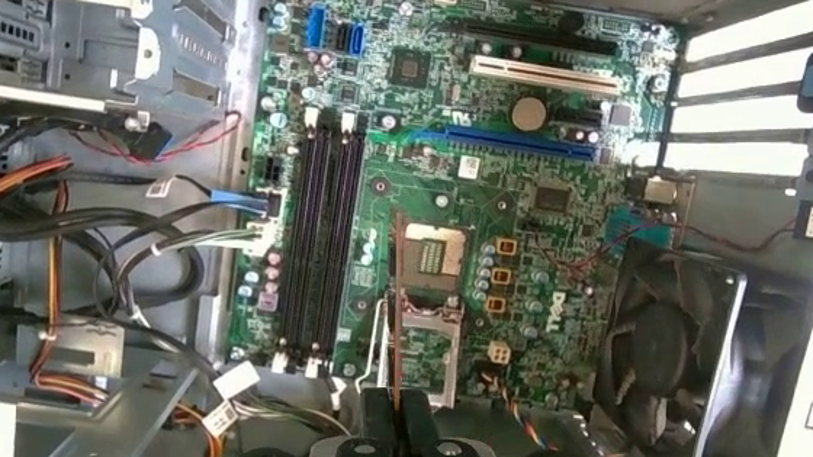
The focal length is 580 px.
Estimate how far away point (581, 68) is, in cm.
33.5
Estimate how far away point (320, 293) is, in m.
0.353
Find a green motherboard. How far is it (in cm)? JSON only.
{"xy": [476, 116], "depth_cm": 34.3}
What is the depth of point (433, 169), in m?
0.347
